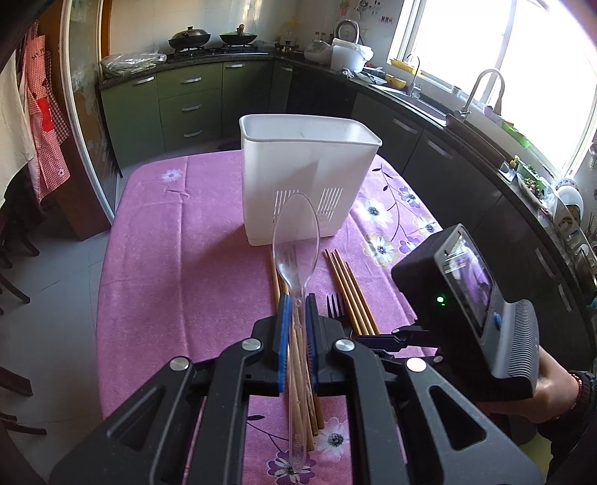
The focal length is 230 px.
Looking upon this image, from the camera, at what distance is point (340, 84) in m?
0.982

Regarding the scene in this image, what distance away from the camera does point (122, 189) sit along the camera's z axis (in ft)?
4.226

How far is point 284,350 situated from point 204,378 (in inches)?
1.20

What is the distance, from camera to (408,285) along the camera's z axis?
0.353 ft

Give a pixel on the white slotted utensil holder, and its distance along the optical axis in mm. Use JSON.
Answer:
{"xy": [306, 168], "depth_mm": 216}

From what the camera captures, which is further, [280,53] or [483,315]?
[280,53]

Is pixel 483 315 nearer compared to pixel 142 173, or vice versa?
pixel 483 315

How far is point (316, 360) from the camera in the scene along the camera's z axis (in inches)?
2.87

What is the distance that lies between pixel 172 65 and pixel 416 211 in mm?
1620

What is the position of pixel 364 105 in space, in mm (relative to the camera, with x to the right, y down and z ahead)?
(331, -673, 927)

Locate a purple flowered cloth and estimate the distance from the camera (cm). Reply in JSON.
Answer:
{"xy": [187, 261], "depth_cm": 27.3}

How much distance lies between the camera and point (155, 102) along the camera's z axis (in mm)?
1123

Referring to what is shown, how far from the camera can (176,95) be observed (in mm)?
1177

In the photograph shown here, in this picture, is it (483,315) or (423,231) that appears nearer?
(483,315)

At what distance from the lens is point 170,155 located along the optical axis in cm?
153.2

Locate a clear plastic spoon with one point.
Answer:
(297,231)

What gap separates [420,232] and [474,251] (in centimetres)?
27.6

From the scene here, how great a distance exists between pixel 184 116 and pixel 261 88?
62.7 cm

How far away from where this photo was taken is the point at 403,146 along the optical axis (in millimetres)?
852

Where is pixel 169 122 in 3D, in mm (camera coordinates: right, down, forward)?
(-917, -889, 1315)
